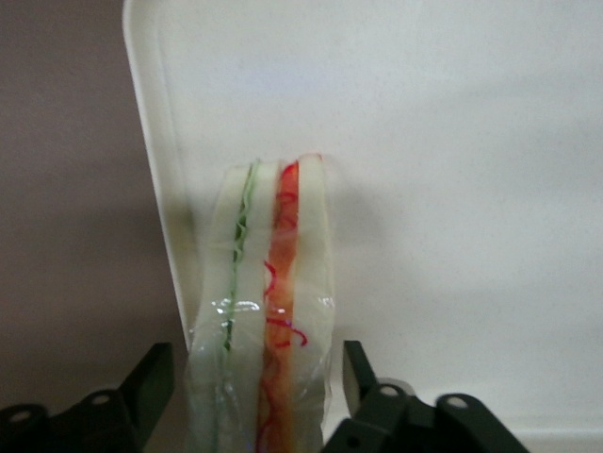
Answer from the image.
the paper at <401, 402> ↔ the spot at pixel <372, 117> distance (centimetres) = no paper in view
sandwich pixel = <274, 302>
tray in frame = yes
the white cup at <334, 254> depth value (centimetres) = white cup not found
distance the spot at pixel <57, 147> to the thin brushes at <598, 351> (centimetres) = no thin brushes in this image
